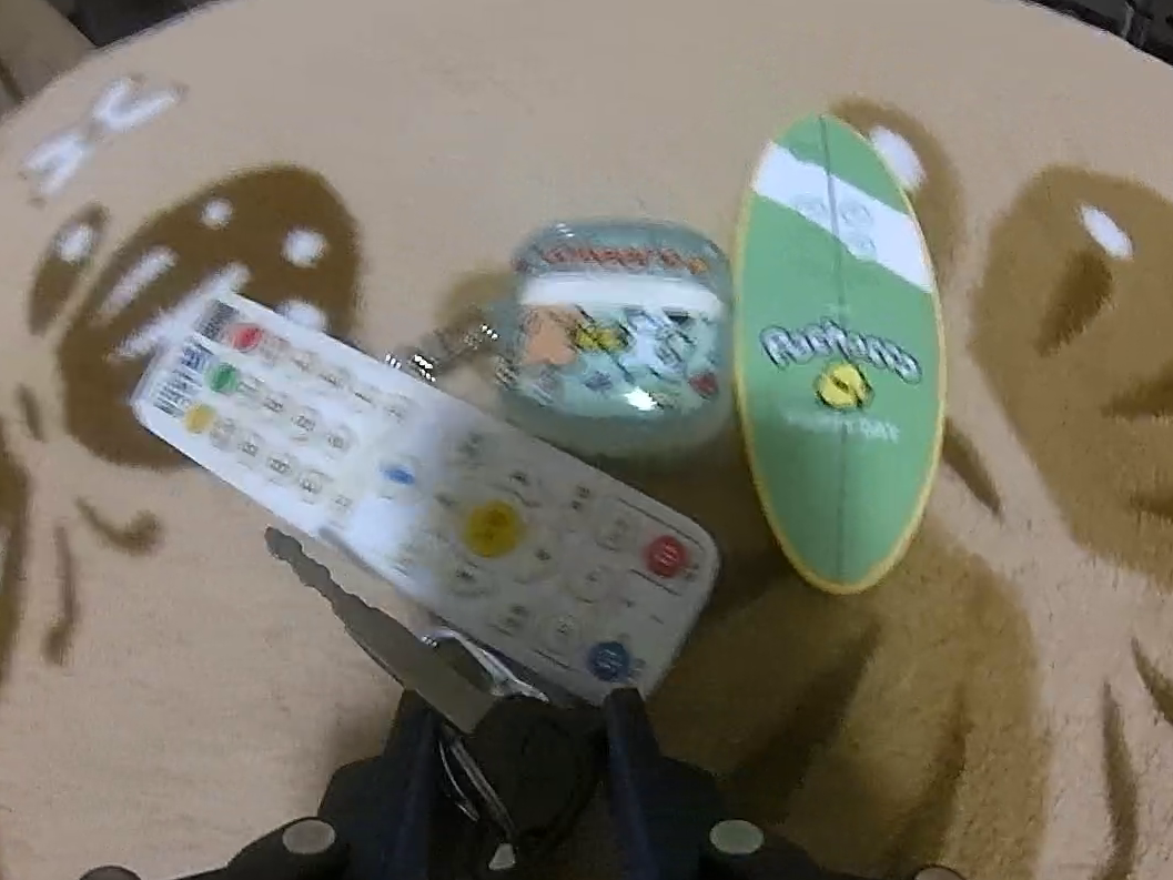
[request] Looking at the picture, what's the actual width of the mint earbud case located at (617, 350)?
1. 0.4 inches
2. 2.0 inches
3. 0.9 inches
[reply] 2
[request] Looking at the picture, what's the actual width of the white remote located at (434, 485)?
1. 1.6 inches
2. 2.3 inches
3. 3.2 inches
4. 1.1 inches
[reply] 1
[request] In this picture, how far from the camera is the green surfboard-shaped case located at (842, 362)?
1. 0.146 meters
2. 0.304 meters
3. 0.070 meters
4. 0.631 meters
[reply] 1
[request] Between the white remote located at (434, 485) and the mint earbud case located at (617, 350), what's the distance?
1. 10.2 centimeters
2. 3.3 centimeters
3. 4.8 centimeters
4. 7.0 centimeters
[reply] 3
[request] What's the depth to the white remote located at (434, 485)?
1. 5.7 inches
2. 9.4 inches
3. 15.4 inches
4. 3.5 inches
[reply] 1
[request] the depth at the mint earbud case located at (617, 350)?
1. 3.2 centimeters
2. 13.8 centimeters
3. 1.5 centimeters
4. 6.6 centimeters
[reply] 2
